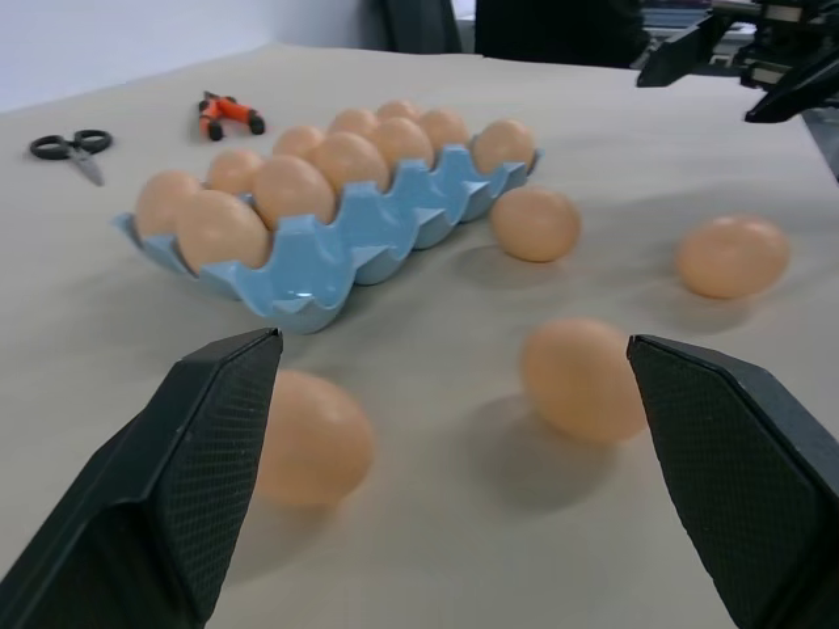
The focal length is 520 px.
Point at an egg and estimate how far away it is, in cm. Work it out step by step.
Pixel: (319, 448)
Edges: (308, 506), (331, 383)
Size in the image = sqrt((331 - 308)^2 + (506 - 383)^2) = 125 px
Physical size ≈ 3.7 cm
Distance from the camera = focal length * physical size / size in the image = 520 * 3.7 / 125 = 15.4 cm
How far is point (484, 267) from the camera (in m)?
0.287
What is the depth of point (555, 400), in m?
0.174
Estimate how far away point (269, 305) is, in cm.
22.1
